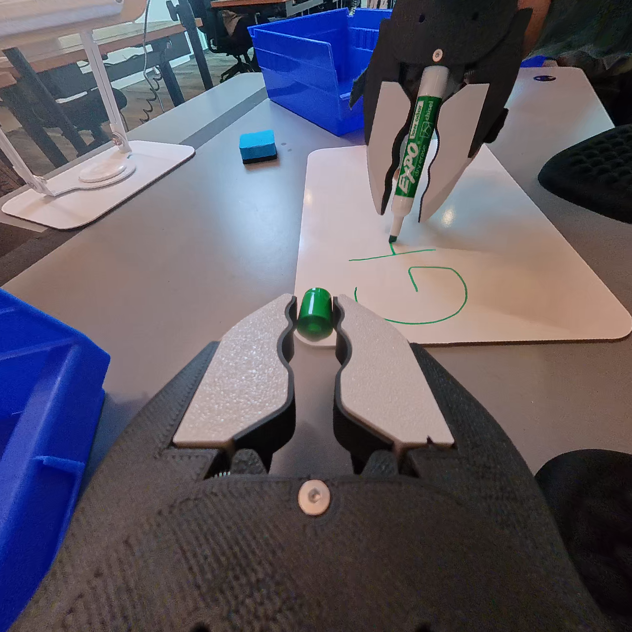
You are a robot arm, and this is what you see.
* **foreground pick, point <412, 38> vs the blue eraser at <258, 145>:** point <412, 38>
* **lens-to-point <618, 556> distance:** 10.0 cm
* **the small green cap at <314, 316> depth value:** 12.3 cm
